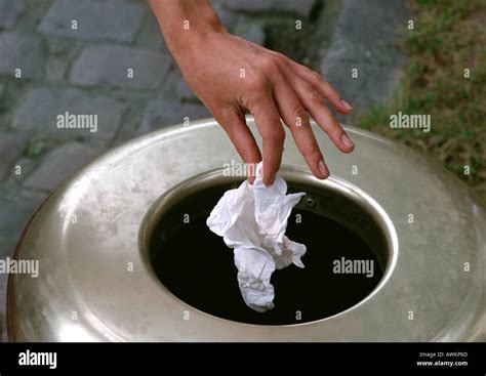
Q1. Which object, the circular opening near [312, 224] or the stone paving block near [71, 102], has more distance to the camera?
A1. the stone paving block

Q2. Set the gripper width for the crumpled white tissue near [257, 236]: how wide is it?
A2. 7.7cm

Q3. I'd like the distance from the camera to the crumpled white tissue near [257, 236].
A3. 105.2cm

